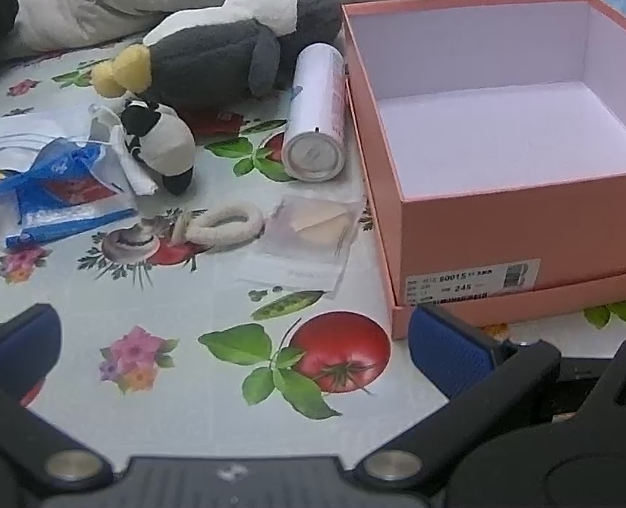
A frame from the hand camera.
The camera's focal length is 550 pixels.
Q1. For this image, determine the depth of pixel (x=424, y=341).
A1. 13.7 cm, roughly.

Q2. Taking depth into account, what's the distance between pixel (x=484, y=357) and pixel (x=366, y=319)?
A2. About 28.6 cm apart.

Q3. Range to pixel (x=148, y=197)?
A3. Pixel (x=148, y=197) sits about 52.5 cm away.

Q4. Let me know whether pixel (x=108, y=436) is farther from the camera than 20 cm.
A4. yes

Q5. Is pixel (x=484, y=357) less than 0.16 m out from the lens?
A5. yes

